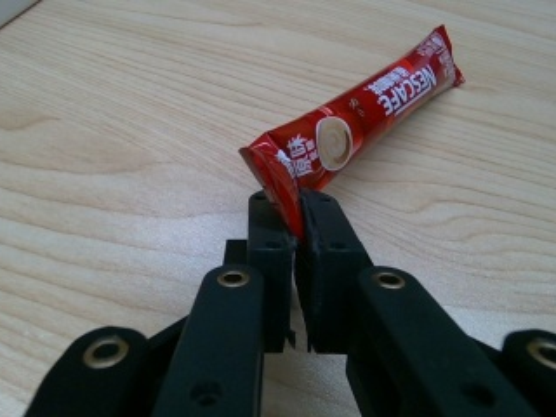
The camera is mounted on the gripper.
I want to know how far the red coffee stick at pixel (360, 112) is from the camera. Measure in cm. Somewhere near 11.1 cm.
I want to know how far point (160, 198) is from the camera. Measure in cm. Somewhere near 13.0 cm.
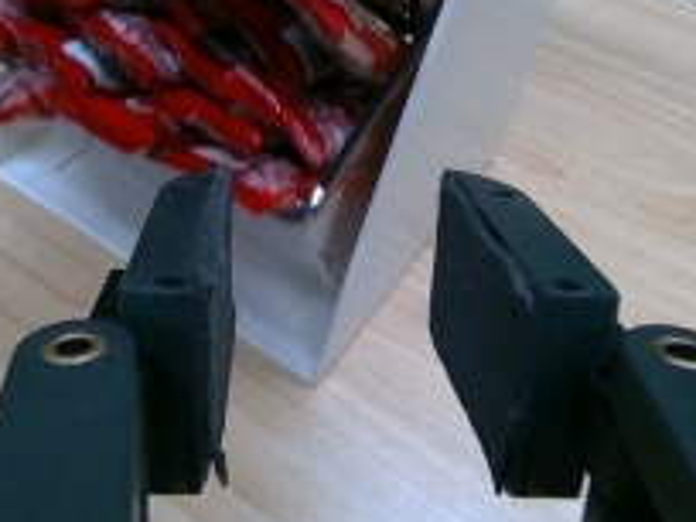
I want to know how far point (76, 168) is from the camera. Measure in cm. Somewhere near 25.0 cm.
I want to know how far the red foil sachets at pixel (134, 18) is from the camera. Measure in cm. Somewhere near 14.9 cm.
